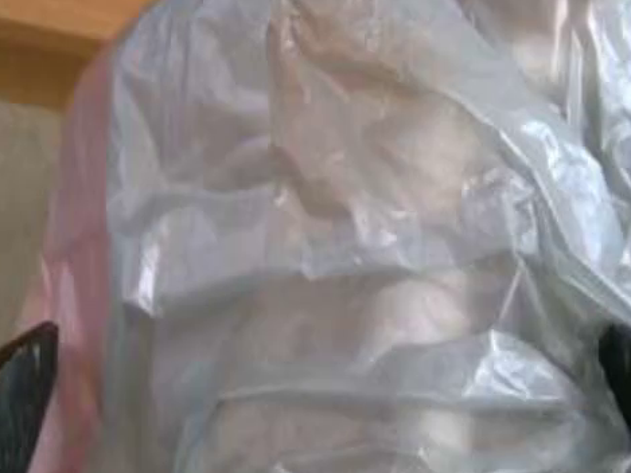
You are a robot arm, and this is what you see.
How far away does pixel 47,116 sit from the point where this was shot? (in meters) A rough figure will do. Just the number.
0.39

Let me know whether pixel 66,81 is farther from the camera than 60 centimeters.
nope

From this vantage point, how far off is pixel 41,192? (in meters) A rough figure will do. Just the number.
0.37

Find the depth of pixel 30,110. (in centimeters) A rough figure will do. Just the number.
39

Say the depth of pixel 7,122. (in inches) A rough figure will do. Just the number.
15

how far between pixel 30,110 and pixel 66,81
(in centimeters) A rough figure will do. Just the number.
3

